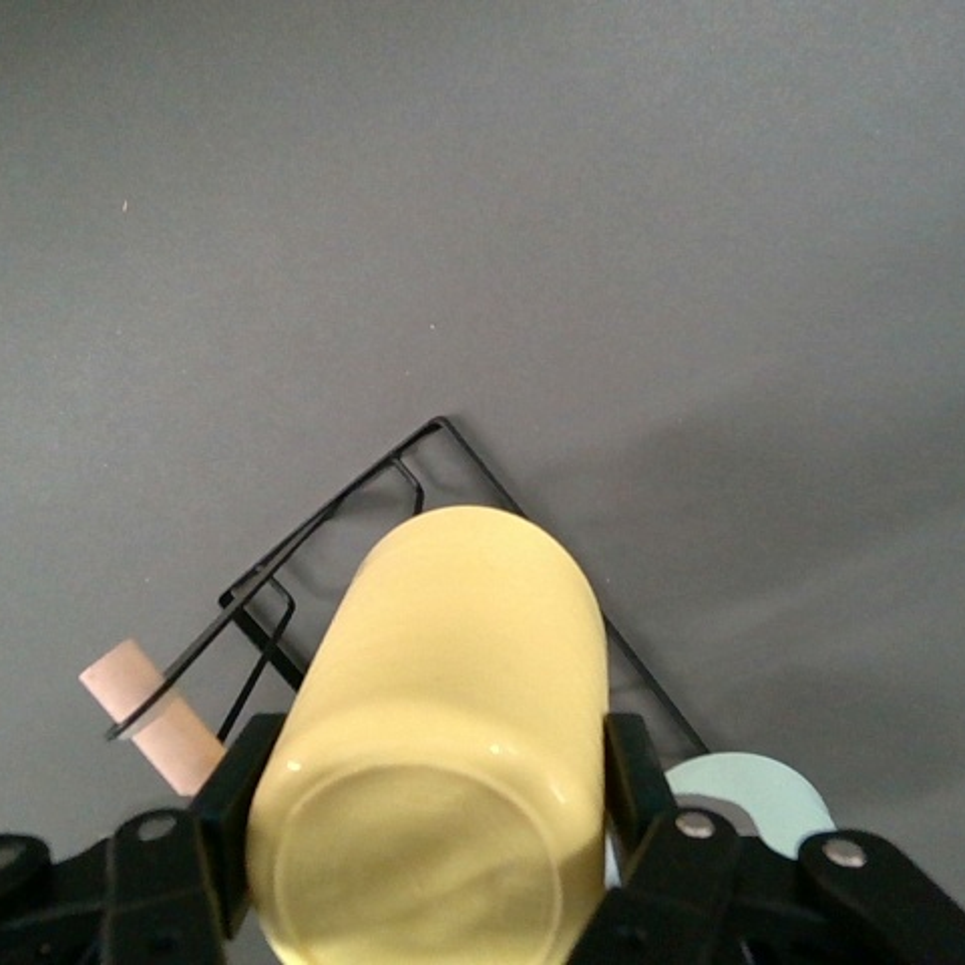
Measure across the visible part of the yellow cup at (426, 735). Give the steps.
Actual span ≈ 5.3 cm
Opposite edges: (282, 735), (600, 735)
Span in the image = 600 - 282 = 318 px
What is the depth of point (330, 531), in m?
0.346
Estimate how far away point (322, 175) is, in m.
0.312
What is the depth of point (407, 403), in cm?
33.1
